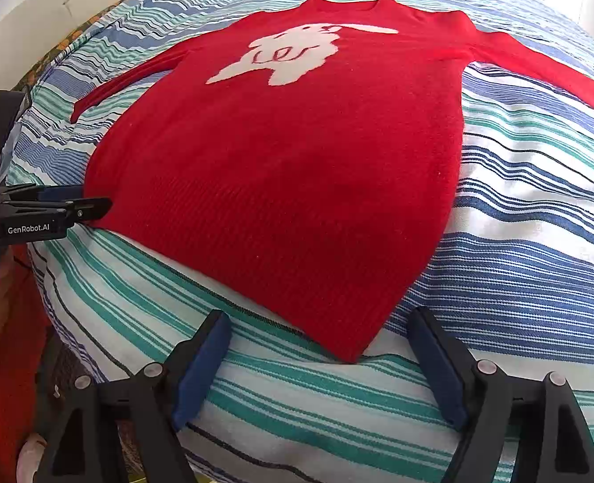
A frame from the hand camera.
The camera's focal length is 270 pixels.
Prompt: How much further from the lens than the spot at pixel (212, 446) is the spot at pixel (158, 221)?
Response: Approx. 69 mm.

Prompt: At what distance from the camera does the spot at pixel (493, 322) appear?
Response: Approx. 90 mm.

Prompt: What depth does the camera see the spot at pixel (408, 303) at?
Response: Approx. 104 mm.

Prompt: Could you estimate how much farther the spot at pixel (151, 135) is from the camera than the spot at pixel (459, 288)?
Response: Approx. 105 mm.

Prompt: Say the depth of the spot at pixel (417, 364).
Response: Approx. 88 mm.

